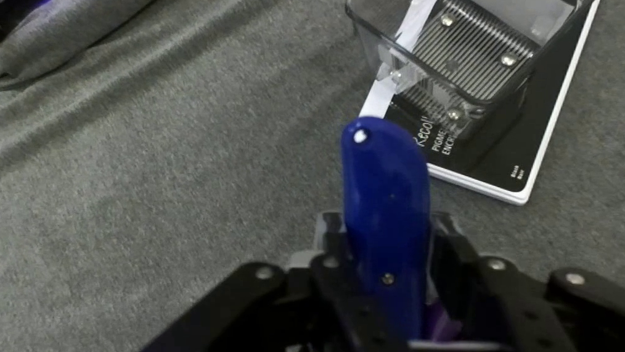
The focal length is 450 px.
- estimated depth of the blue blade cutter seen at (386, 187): 14.3 centimetres
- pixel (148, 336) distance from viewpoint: 31.4 centimetres
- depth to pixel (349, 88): 34.8 centimetres
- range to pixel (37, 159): 37.9 centimetres
